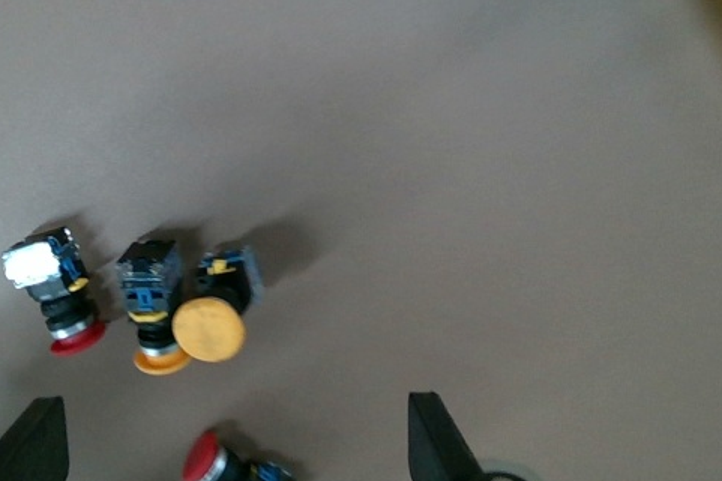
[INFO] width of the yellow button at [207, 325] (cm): 4.0
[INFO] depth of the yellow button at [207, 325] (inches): 12.2
